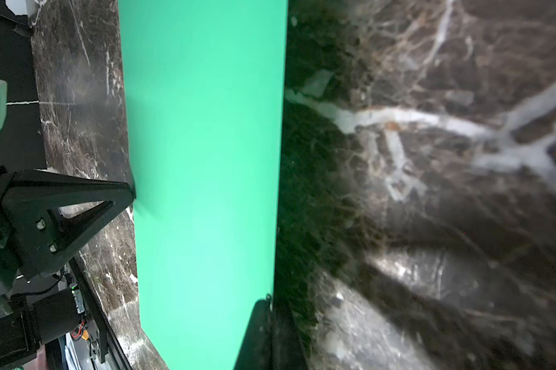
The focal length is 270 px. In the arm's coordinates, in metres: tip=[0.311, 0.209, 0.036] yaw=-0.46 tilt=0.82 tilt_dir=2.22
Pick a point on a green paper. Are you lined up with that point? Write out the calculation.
Green paper: pixel (204, 2)
Where the gripper would land if lowered vertically: (309, 280)
Offset right in the image ~ -0.058 m
Offset up in the image ~ 0.112 m
Image right, in the arm's axes = (cos(yaw), sin(yaw)) = (cos(-0.46), sin(-0.46)) = (0.896, -0.444)
Image up, in the arm's axes = (-sin(yaw), cos(yaw)) = (0.444, 0.896)
Move = offset right * image right + offset up * image up = -0.058 * (0.896, -0.444) + 0.112 * (0.444, 0.896) = (-0.002, 0.126) m
Goal = tip + move = (0.311, 0.209) + (-0.002, 0.126) = (0.309, 0.335) m
Distance to move = sqrt((-0.002)**2 + 0.126**2) = 0.126 m
Lined up (within 0.02 m)? 0.126 >= 0.02, so no
